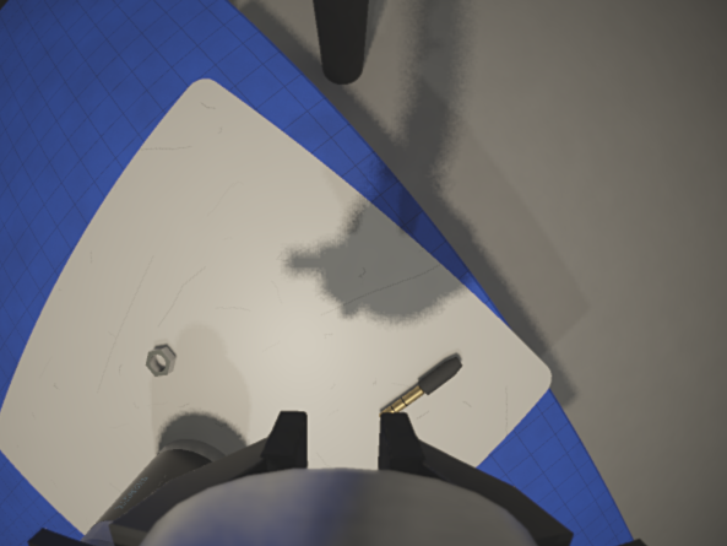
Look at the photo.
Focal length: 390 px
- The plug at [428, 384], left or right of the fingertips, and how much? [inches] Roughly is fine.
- 2 inches right
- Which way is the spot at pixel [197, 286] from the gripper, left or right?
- left
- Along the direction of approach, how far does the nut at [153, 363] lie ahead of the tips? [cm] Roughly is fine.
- about 11 centimetres
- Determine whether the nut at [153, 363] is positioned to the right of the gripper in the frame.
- no
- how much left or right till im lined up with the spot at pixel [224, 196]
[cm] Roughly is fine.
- 7 centimetres left
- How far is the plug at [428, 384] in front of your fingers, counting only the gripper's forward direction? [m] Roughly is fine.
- about 0.11 metres
